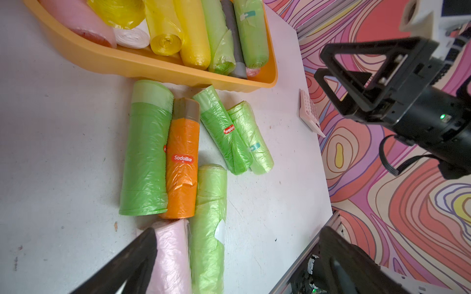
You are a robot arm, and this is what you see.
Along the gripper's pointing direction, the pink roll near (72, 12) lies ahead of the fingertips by 12.2 centimetres.
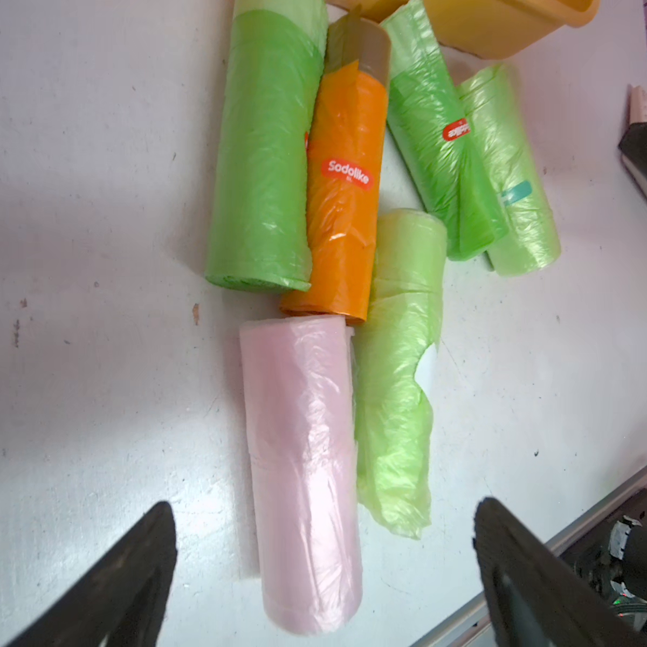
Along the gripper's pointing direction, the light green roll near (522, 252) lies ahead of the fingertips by 19.5 centimetres.
